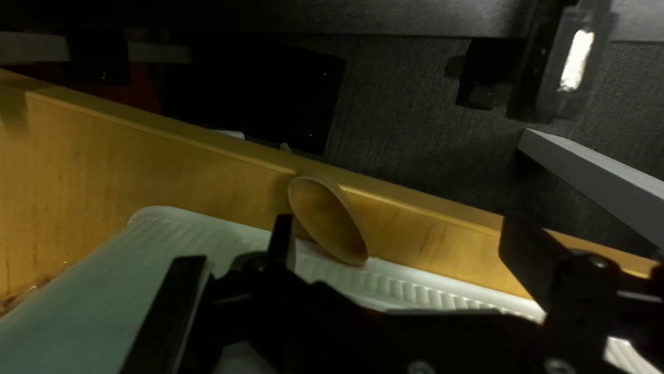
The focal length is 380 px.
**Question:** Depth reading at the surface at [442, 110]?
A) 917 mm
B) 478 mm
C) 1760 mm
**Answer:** A

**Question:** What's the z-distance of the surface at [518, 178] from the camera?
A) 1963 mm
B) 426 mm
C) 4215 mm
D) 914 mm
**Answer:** D

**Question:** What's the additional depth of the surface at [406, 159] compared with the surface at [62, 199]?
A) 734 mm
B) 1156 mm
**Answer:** A

